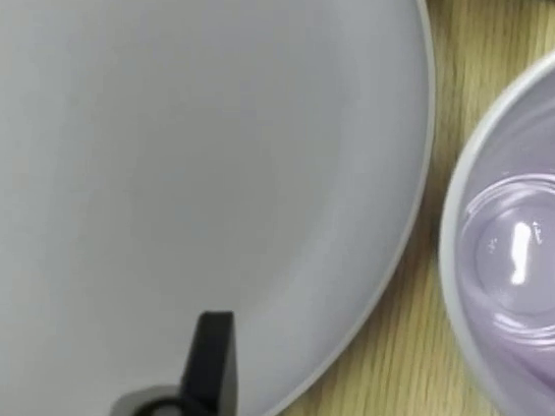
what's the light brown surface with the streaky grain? It's a wood-grain tabletop.
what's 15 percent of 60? 9
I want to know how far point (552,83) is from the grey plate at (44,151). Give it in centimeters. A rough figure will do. approx. 18 cm
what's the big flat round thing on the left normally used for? serving food
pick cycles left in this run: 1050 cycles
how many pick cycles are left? 1050 cycles
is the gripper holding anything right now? nothing that can be seen
